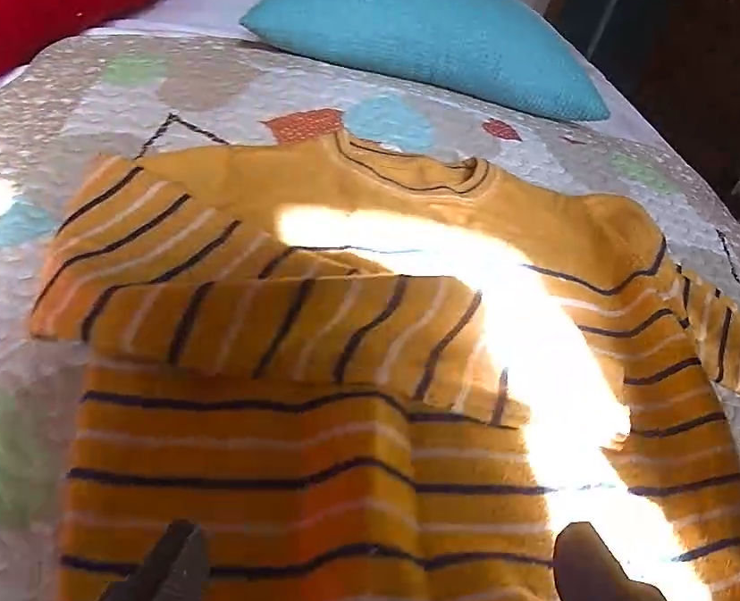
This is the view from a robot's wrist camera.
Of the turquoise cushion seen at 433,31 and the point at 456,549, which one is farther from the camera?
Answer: the turquoise cushion seen at 433,31
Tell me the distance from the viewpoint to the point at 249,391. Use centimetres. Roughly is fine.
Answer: ~25 cm
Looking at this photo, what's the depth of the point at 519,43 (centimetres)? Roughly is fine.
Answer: ~58 cm
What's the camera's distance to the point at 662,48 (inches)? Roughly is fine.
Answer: ~107 in
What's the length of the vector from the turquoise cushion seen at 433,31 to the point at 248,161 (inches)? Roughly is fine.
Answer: ~12 in
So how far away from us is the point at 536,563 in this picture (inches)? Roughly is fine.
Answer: ~8 in
